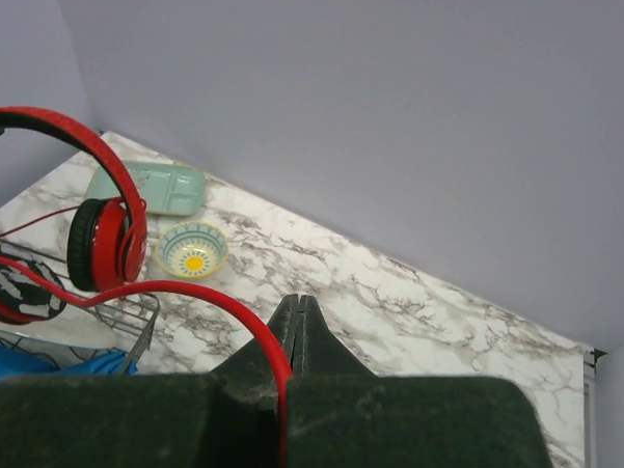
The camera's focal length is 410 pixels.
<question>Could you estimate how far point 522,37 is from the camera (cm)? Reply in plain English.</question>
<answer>The estimated depth of point 522,37 from the camera is 49cm.</answer>
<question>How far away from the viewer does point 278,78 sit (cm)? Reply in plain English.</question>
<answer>The camera is separated from point 278,78 by 67cm.</answer>
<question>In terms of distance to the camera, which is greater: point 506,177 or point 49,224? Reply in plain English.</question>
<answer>Measured from the camera, the farther of point 506,177 and point 49,224 is point 49,224.</answer>
